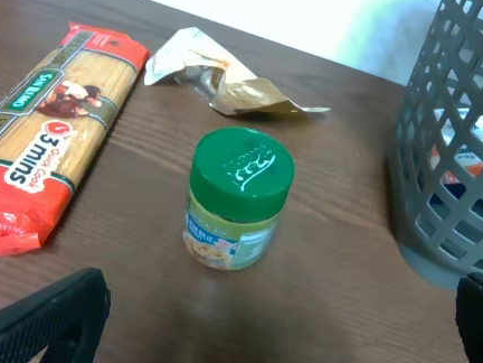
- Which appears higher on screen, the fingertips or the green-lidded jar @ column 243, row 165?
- the green-lidded jar @ column 243, row 165
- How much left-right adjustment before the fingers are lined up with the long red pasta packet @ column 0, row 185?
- left: 18.2 cm
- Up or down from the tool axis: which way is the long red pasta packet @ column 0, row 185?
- down
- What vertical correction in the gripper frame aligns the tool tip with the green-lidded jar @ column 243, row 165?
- down: 3.0 cm
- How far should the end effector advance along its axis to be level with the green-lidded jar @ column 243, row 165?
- 13.3 cm
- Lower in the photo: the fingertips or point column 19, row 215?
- the fingertips
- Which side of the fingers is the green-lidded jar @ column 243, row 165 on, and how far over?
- left: 2.4 cm
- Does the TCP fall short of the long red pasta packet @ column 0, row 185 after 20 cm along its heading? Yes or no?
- no
